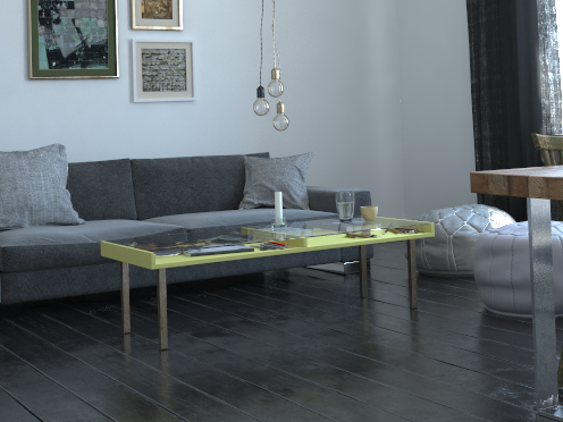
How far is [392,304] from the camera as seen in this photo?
16.1 feet

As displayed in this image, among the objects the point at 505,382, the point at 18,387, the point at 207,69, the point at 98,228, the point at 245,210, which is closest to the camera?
the point at 505,382

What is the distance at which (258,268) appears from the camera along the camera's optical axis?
5627mm

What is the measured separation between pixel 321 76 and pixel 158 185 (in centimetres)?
163

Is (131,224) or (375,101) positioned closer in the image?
(131,224)

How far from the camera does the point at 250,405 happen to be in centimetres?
330

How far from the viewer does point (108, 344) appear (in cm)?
434

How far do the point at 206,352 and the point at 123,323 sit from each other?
604 mm

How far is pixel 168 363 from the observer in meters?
3.94

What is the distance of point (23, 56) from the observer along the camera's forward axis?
6084 millimetres

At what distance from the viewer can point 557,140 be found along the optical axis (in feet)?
10.8

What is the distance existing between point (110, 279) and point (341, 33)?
2821 mm

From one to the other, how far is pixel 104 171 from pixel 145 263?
1989 millimetres

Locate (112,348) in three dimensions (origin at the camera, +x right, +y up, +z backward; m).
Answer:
(-0.68, -0.55, -4.26)

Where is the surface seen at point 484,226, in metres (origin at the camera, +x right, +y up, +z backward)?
(1.13, -0.09, -5.55)

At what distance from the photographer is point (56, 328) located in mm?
4748

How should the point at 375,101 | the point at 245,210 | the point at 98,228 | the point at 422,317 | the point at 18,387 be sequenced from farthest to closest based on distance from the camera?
the point at 375,101, the point at 245,210, the point at 98,228, the point at 422,317, the point at 18,387

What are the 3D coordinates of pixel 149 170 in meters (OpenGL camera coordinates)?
(-0.79, 0.25, -6.10)

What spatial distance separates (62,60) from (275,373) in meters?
3.22

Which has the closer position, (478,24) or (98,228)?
(98,228)

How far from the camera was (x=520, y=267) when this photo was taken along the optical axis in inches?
173

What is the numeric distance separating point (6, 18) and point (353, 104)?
2.52 m

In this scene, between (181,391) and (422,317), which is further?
(422,317)
